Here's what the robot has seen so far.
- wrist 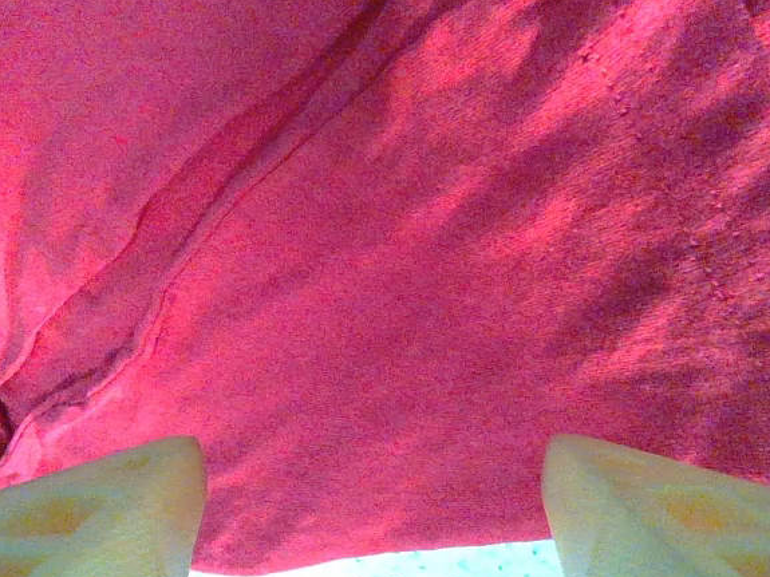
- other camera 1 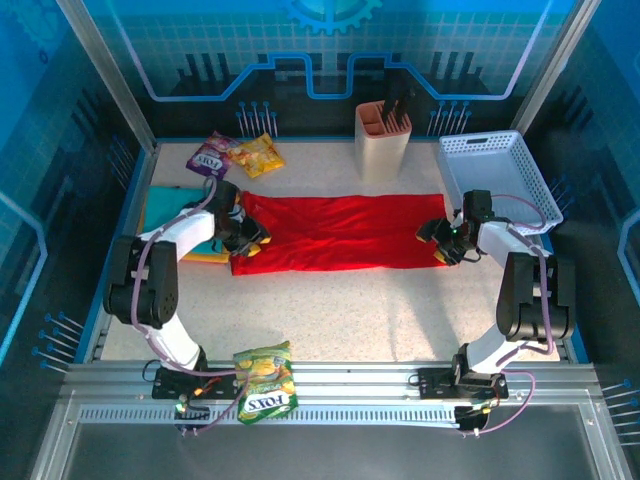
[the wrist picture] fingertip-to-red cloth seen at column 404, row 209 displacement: 0.7 centimeters right, 3.1 centimeters up, 4.4 centimeters forward
